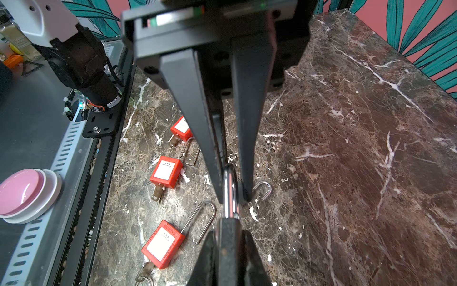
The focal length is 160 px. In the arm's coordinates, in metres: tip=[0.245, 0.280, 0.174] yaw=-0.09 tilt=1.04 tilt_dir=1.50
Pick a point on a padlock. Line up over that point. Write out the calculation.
Padlock: pixel (159, 249)
Where the gripper would land: (229, 251)
Offset right in the picture ≈ -0.097 m
Offset up in the picture ≈ 0.002 m
Picture right, in the arm's axes = (cos(yaw), sin(yaw)) = (cos(-0.09), sin(-0.09)) = (0.996, -0.090)
Picture up, in the arm's axes = (-sin(yaw), cos(yaw)) = (0.090, 0.996)
Move = offset right × picture right + offset up × picture up = -0.097 × (0.996, -0.090) + 0.002 × (0.090, 0.996) = (-0.096, 0.011) m
Goal = tip + move = (0.245, 0.280) + (-0.096, 0.011) = (0.149, 0.291) m
Length of the move = √((-0.096)² + 0.011²) = 0.097 m
Already lined up (within 0.02 m)? 0.097 ≥ 0.02, so no
